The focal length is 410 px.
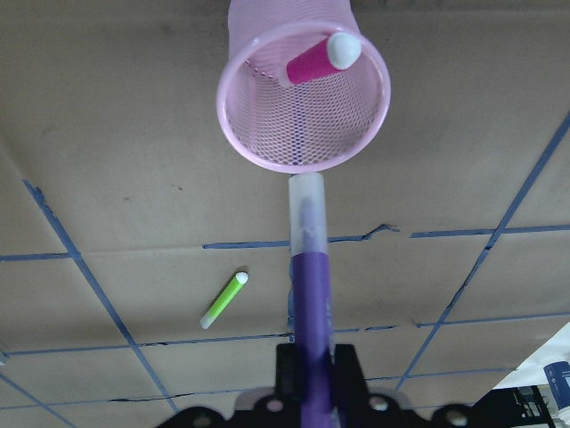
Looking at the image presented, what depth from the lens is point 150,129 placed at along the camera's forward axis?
33.1 cm

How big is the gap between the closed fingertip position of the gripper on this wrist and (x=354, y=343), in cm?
55.9

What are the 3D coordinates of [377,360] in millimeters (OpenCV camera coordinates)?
(161, 268, 752)

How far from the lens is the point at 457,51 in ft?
0.98

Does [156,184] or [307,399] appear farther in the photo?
[156,184]

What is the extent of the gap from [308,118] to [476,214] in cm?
27.4

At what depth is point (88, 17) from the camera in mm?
262

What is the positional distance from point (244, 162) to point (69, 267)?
0.25 m

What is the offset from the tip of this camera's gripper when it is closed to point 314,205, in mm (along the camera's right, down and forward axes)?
(-1, -62, 13)

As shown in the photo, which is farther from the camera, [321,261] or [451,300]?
[451,300]

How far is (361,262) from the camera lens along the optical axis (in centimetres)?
50.4

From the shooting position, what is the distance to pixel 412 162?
38.2 centimetres

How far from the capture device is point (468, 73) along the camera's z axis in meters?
0.32

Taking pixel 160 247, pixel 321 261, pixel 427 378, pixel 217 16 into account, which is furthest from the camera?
pixel 427 378

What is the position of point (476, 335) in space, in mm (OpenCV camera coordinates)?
(319, 208, 701)

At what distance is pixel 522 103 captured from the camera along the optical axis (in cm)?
34.1

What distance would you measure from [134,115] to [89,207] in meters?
0.12

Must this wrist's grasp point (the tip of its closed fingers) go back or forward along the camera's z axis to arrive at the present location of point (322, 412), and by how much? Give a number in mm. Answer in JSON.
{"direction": "back", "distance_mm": 27}

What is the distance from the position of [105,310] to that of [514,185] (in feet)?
1.67

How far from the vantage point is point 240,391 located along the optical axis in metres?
0.83

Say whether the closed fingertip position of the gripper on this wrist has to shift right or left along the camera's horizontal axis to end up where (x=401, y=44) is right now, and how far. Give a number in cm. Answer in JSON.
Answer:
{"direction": "right", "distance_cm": 6.8}

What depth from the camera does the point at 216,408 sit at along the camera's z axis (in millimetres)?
893

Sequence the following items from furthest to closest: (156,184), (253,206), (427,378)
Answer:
(427,378)
(253,206)
(156,184)

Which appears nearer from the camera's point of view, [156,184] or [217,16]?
[217,16]

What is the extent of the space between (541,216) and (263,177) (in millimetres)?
319

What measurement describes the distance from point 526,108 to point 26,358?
73.7 centimetres

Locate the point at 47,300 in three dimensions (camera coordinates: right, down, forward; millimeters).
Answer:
(-299, 107, 510)
